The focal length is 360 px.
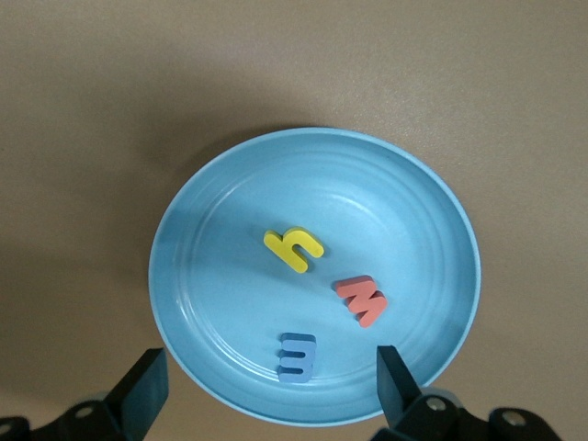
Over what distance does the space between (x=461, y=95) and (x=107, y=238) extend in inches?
9.16

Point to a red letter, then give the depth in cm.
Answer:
(361,299), 22.7 cm

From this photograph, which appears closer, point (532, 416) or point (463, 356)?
point (532, 416)

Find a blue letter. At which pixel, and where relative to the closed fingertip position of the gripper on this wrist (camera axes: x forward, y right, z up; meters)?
[298,356], offset (0.080, 0.012, -0.033)

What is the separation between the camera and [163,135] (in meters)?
0.209

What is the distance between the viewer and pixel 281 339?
241mm

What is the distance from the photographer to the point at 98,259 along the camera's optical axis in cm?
23.2

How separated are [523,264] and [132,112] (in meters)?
0.260

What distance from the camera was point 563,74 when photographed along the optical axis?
0.196 meters

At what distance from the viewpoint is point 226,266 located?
8.92 inches

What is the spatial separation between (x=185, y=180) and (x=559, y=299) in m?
0.258

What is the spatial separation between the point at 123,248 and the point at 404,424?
199 millimetres

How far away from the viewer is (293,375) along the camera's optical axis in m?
0.245

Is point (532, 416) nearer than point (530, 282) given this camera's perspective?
Yes

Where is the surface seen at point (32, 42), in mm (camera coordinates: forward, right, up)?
(195, -146, 99)

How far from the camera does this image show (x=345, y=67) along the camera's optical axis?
197 mm

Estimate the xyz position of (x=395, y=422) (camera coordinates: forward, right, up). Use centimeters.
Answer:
(11.7, 3.3, -6.6)

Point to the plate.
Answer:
[220, 183]

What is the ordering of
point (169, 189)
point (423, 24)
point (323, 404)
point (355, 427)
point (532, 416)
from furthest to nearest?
point (355, 427) > point (323, 404) > point (169, 189) > point (423, 24) > point (532, 416)

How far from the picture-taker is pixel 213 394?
0.757ft
